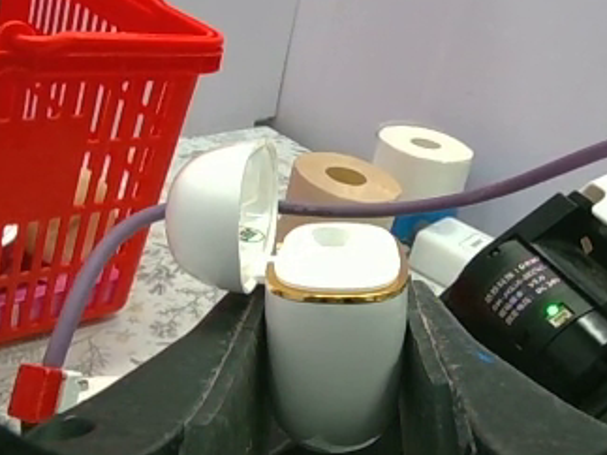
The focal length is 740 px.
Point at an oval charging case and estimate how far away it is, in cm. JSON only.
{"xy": [335, 301], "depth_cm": 10.7}
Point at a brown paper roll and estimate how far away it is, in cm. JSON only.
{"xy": [324, 177], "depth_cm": 68.0}
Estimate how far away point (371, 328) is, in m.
0.110
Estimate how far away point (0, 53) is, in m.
0.391
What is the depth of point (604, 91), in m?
0.816
